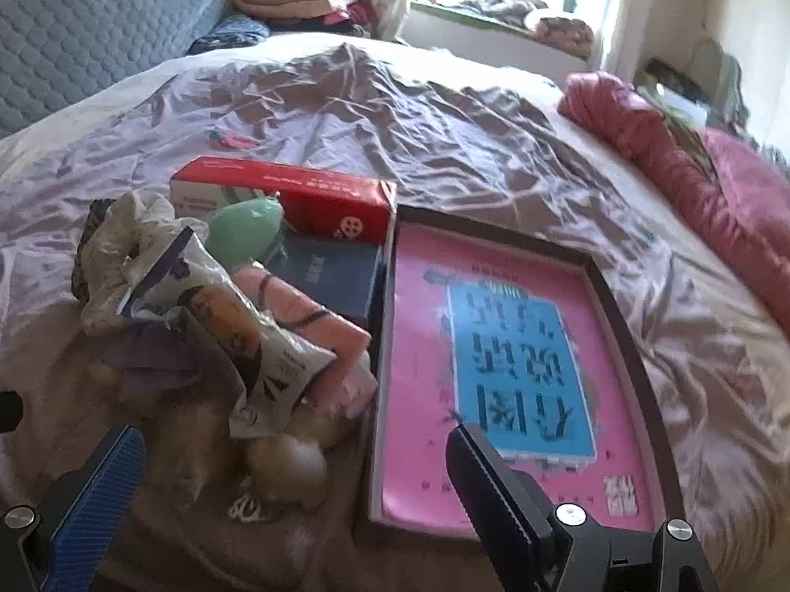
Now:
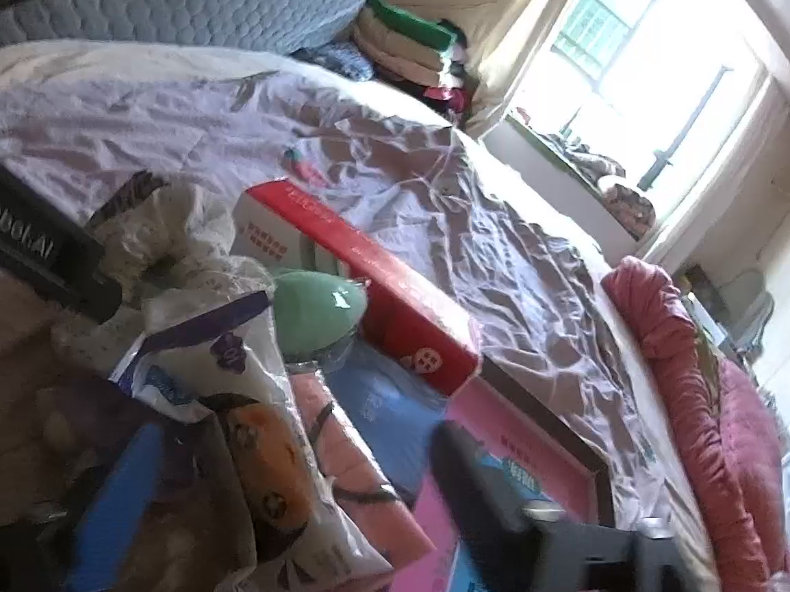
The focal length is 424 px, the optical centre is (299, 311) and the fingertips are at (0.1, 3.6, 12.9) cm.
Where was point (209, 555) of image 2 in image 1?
[224, 407]
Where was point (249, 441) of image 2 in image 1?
[208, 311]
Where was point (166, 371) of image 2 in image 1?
[152, 302]
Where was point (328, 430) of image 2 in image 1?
[268, 291]
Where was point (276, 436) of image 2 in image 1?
[222, 301]
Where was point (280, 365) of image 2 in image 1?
[214, 262]
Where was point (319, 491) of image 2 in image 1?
[259, 320]
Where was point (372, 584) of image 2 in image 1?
[342, 380]
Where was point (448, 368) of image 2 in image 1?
[369, 224]
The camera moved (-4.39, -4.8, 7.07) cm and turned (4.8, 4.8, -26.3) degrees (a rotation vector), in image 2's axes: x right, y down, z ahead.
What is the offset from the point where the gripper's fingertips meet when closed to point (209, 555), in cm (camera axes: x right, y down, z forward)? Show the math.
Match in image 1: (224, 407)
Lens distortion: too large to triangulate
Depth by eye ≈ 13.2 cm
Right of the camera ≈ -3.2 cm
Down from the camera ≈ 8.8 cm
Offset = (right, down, depth) − fingertips = (-3.2, 8.8, 13.2) − (0.1, 3.6, 12.9) = (-3.3, 5.2, 0.3) cm
Is that point where the fingertips would close? no
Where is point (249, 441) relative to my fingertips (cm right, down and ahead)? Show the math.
Match in image 1: (208, 311)
Lens distortion: small
Without the rotation = (208, 311) rotated by (-4.8, -4.8, 26.3) degrees = (173, 296)
Parallax in y = 296 − 441 = -145 px
Pixels from centre = 296 − 311 = -15 px
Depth = (focal length × move down − pixels from centre × move ahead) ÷ parallax = (424 × (-4.8) − (-15) × 7.07) ÷ (-145) = (-2035.2 − (-106.05)) ÷ (-145) = -1929.15 ÷ (-145) = 13.3 cm
Right of the camera = (x − centre x) × depth ÷ focal length = (249 − 299) × 13.3 ÷ 424 = -1.6 cm
Down from the camera = (y − centre y) × depth ÷ focal length = (441 − 311) × 13.3 ÷ 424 = 4.1 cm
Offset = (right, down, depth) − fingertips = (-1.6, 4.1, 13.3) − (0.1, 3.6, 12.9) = (-1.7, 0.5, 0.4) cm
Is that point where the fingertips would close? yes
